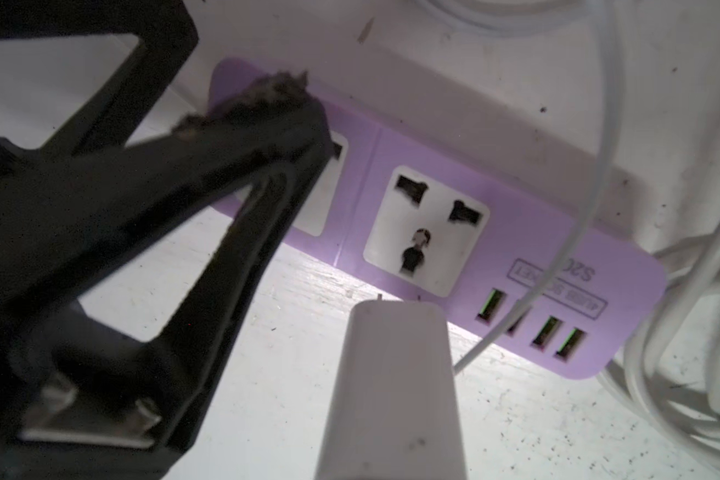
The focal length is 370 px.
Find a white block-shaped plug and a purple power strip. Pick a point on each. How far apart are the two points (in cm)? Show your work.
White block-shaped plug: at (392, 470), depth ~ 6.3 cm
Purple power strip: at (608, 289), depth ~ 12.2 cm
Offset across the image ~ 7.8 cm
Depth offset = 12.2 - 6.3 = 5.9 cm
Distance = sqrt(offset across the image**2 + depth offset**2) = sqrt(7.8**2 + 5.9**2) = 9.8 cm
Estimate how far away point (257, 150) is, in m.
0.070
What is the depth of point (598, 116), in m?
0.128
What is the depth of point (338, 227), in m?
0.130
